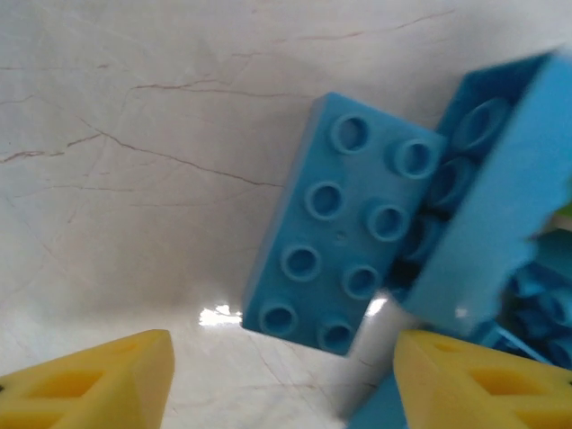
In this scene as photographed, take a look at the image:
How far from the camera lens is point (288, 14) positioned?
93mm

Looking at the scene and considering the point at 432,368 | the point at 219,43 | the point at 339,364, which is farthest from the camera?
the point at 339,364

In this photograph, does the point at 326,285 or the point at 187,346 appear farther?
the point at 187,346

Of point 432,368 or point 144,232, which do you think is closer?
point 432,368

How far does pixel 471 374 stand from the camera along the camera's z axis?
69mm

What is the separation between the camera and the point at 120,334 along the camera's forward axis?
110 millimetres

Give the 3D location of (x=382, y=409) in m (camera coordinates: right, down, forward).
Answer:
(0.030, 0.060, 0.108)

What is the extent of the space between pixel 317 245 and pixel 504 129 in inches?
1.89

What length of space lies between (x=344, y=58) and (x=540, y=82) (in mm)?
47

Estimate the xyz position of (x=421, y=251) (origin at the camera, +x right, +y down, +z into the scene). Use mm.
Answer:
(32, 9, 84)

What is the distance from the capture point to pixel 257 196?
10.4cm

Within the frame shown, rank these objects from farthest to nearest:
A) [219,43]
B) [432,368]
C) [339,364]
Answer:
[339,364], [219,43], [432,368]

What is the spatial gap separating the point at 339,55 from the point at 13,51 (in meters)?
0.085

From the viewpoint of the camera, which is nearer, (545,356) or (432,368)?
(432,368)

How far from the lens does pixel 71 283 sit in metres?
0.105

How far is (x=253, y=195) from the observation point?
0.104m

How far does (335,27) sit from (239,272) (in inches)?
2.96

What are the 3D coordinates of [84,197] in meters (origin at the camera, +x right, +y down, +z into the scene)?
(-0.058, -0.005, 0.099)

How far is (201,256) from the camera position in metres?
0.106

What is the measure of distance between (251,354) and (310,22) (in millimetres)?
102

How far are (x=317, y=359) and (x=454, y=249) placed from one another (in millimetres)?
63

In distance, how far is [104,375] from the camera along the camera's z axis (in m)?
0.066

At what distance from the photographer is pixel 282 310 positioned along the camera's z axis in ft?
0.295
